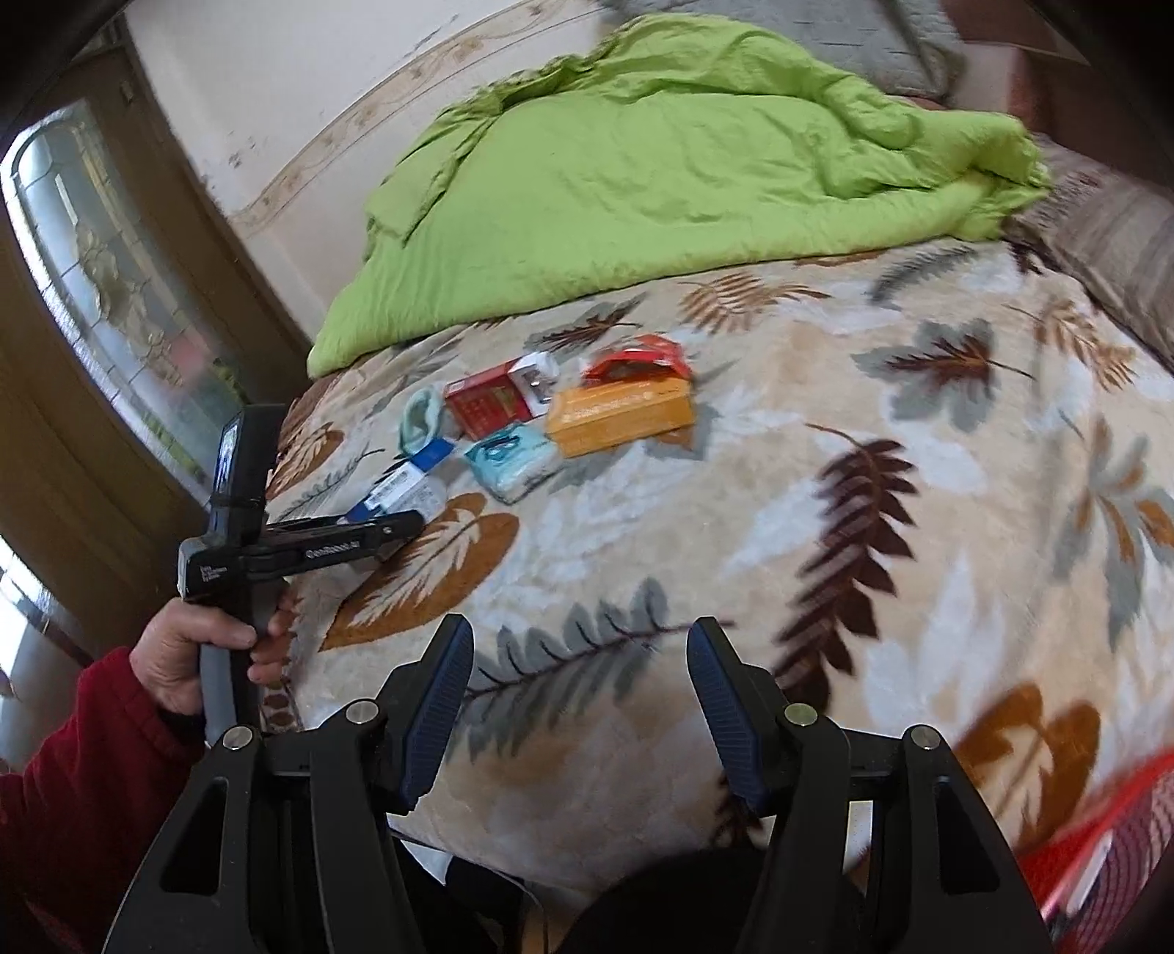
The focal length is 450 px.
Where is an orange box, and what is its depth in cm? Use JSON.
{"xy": [605, 415], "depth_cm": 30.1}
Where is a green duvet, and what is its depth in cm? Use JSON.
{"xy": [695, 144], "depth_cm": 45.9}
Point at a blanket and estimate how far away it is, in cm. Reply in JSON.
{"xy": [943, 395], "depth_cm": 21.7}
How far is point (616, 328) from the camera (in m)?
0.437
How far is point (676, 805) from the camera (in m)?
0.151
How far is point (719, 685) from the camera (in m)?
0.092
